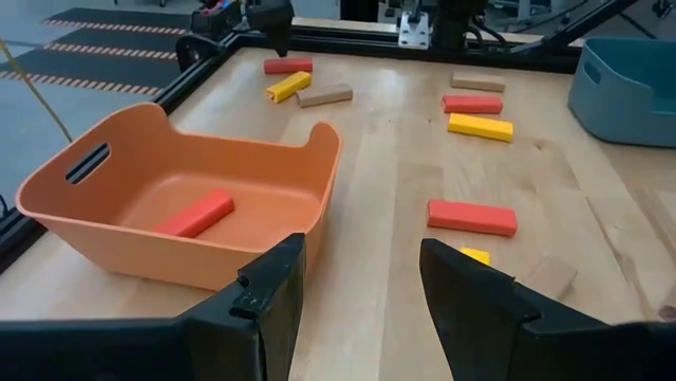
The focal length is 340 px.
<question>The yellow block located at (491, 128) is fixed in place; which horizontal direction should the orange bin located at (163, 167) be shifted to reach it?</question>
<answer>right</answer>
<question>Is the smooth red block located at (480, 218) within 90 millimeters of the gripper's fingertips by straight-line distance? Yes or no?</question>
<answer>no</answer>
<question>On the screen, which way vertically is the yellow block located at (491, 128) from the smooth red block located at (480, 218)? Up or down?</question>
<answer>up</answer>
